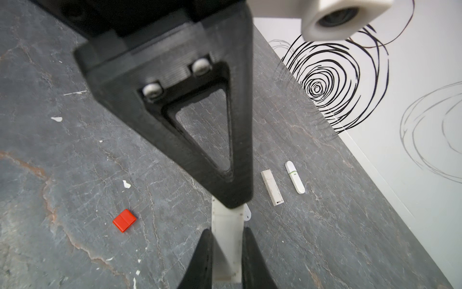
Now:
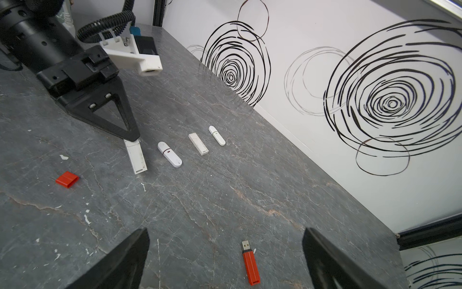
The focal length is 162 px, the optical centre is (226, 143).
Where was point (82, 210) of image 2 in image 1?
[132, 269]
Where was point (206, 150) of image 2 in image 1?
[281, 200]
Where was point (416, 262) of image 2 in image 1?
out of view
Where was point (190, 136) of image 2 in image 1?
[264, 174]
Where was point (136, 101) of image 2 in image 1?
[209, 113]
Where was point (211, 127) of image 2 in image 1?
[289, 163]
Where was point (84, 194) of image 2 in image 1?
[138, 245]
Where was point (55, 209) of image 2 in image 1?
[106, 263]
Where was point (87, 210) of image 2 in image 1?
[138, 271]
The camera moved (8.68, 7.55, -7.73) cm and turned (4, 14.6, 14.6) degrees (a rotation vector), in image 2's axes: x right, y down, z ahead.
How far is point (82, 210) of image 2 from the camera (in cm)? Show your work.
Same point in image 1: (132, 269)
Lens distortion: small, but non-square pixels can throw off triangulation
Estimated depth ≈ 20.6 cm
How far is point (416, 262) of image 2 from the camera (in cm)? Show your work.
Same point in image 1: out of view, so can't triangulate
Estimated depth ≈ 44.8 cm
